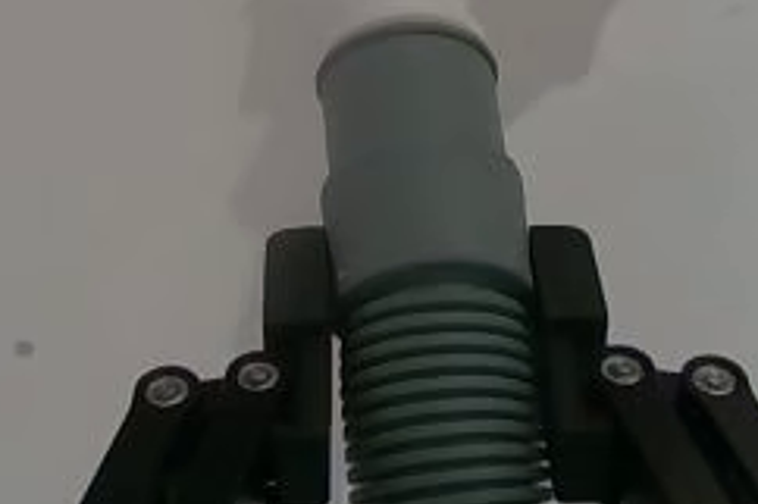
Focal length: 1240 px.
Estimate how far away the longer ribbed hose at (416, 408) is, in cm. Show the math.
Actual size ≈ 2.2 cm
Opposite edges: (347, 414), (537, 400)
Size in pixels = √((537 − 347)² + (414 − 400)²) = 191 px
Depth = focal length × actual size ÷ size in pixels = 1240 × 2.2 ÷ 191 = 14.3 cm
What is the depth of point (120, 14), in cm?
31.3
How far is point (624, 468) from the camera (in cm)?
13.4
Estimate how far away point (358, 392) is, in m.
0.14
